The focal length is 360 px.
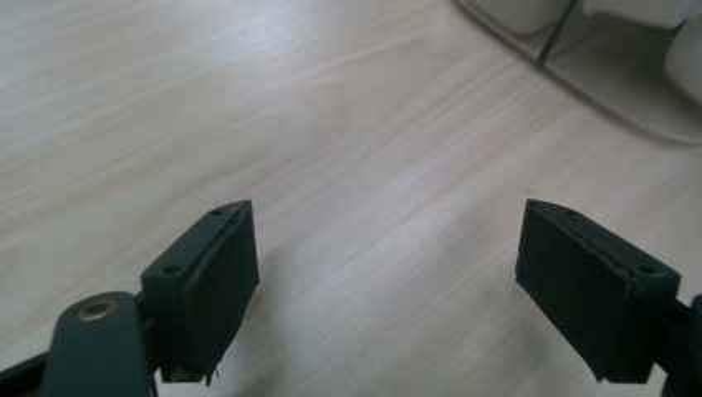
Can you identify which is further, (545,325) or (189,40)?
(189,40)

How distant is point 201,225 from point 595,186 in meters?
0.137

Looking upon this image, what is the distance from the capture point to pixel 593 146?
143mm

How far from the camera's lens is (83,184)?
0.129m

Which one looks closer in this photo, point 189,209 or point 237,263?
point 237,263

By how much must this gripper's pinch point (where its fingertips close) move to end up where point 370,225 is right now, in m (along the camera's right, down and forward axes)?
(-0.003, 0.002, 0.011)

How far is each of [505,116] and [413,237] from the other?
0.070 metres

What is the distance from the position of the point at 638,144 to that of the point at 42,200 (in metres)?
0.227

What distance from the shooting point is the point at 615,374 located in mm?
66

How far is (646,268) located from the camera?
0.205ft

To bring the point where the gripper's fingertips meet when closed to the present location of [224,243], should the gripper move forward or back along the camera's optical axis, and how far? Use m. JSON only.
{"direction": "back", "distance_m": 0.038}

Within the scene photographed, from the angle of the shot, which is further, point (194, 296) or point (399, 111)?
point (399, 111)

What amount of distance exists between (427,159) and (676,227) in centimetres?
9.0

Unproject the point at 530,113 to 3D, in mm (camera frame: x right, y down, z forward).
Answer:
(76, -36, 151)

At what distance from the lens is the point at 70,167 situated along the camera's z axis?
132 millimetres

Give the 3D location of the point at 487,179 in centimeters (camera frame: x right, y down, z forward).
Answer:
(5.1, -0.7, 13.5)

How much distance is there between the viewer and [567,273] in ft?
0.251

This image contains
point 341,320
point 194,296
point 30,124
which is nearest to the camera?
point 194,296

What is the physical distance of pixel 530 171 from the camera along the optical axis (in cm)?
13.7

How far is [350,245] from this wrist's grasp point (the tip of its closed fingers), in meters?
0.015

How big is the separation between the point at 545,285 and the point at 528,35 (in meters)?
0.134

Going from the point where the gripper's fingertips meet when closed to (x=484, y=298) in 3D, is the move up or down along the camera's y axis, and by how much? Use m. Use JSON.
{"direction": "down", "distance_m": 0.024}

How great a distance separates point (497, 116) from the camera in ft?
0.490

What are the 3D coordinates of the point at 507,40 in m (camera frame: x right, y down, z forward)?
(0.075, -0.076, 0.172)

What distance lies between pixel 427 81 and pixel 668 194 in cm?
10.1

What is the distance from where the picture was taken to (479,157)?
0.139m

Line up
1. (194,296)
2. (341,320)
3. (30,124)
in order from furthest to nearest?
(30,124)
(341,320)
(194,296)
